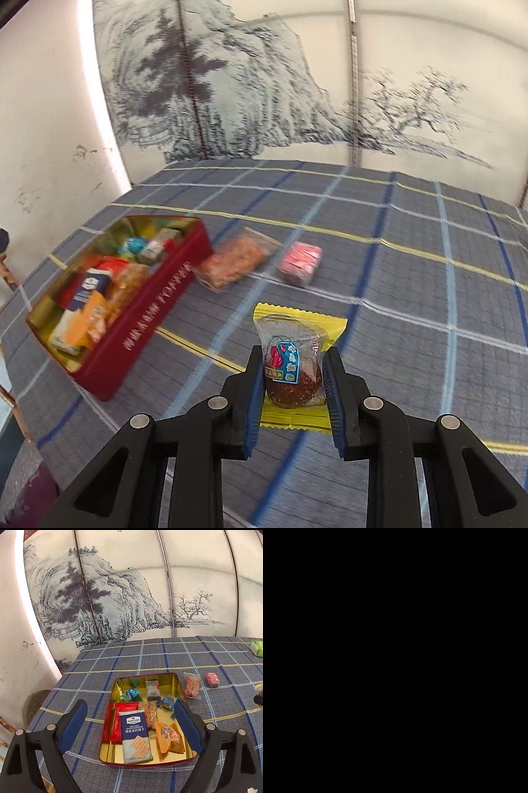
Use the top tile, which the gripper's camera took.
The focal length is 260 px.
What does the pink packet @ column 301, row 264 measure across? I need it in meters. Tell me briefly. Close to 0.038 m.
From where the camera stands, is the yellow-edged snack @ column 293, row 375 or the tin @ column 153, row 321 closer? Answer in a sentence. That's the yellow-edged snack.
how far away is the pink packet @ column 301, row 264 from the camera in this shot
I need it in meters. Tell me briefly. Estimated at 0.266 m.
